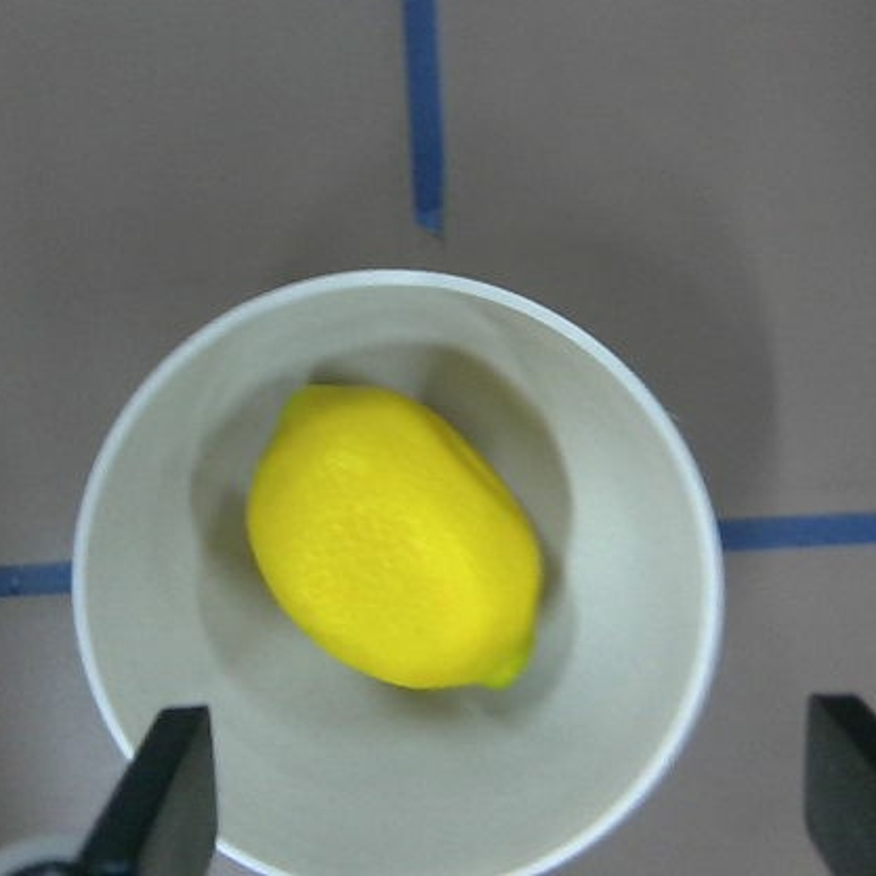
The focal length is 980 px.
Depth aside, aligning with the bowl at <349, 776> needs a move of thirty-five millimetres left and seventy-one millimetres down.
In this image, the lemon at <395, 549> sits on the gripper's left.
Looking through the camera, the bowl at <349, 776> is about two hundred eighty millimetres away.
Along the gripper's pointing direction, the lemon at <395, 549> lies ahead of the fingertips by one hundred five millimetres.
